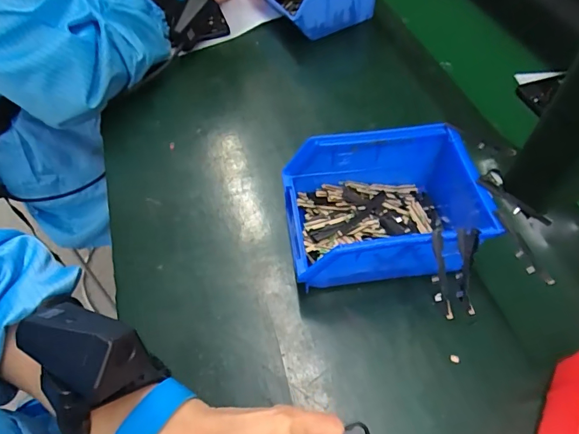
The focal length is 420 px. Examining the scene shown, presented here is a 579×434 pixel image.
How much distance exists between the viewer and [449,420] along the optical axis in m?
0.279

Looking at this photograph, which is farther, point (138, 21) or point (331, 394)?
point (138, 21)

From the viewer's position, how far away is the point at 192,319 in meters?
0.322

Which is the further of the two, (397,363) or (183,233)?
(183,233)

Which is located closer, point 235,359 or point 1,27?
point 235,359

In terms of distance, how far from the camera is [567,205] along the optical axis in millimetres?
350

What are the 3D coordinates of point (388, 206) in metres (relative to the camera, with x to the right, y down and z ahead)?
(0.083, -0.009, 0.353)

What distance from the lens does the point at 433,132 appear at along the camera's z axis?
0.332 m

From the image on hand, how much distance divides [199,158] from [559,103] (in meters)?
0.309

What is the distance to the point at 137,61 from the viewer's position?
439 mm

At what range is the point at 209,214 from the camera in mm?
380

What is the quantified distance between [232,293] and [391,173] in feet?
0.551

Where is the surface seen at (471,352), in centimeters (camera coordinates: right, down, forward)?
(13.1, 9.7, 30.1)

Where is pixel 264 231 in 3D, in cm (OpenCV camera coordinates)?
(-2.1, 1.3, 36.8)

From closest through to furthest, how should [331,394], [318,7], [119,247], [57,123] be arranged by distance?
[331,394] → [119,247] → [57,123] → [318,7]

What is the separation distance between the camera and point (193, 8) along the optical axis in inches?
20.12

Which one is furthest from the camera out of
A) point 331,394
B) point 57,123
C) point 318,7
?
point 318,7

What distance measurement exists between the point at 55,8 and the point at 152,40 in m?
0.107

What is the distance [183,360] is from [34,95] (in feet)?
0.954

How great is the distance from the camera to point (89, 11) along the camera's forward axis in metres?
0.409

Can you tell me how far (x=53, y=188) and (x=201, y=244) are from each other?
0.381m

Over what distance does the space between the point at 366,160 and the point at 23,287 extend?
26.2 centimetres

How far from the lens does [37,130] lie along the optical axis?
0.582 metres
